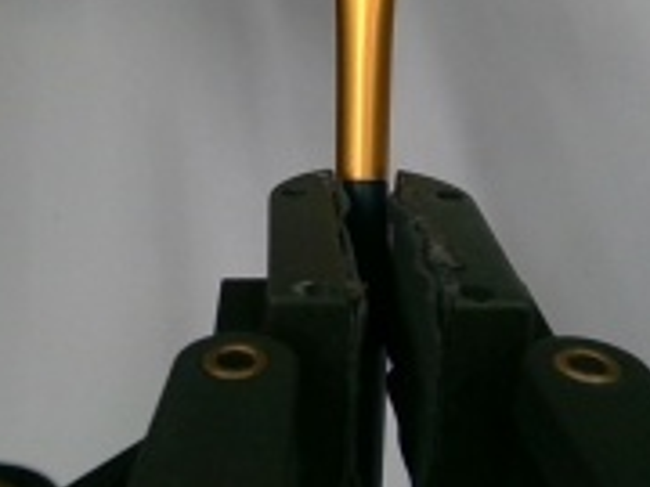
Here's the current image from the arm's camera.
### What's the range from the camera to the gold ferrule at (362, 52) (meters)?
0.089

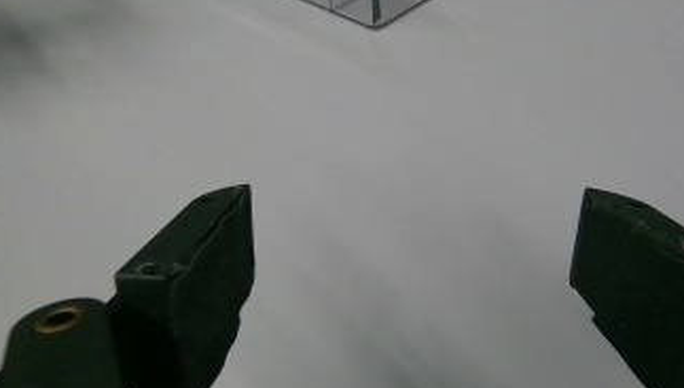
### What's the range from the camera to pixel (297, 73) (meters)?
0.269

